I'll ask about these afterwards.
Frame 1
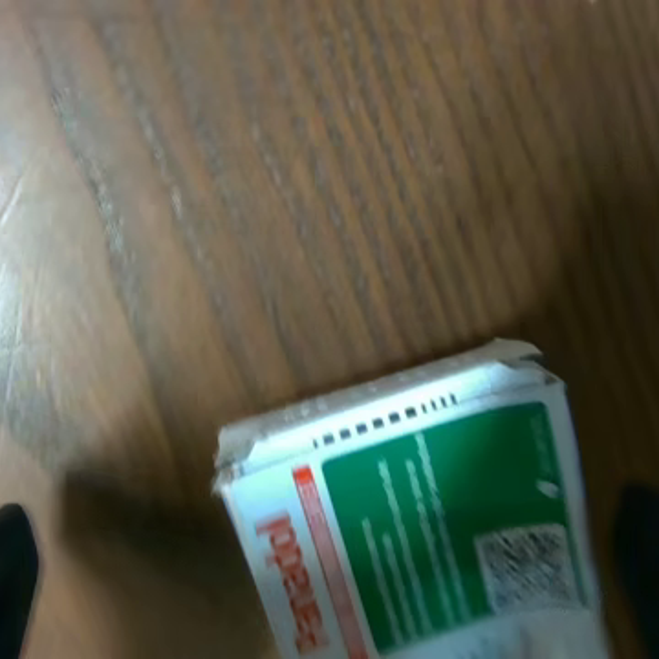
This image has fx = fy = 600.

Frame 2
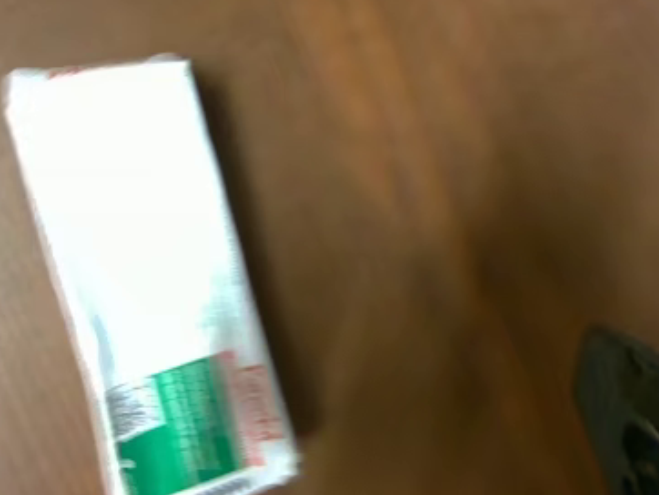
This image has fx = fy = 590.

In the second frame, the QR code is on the left.
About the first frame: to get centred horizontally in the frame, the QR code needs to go left.
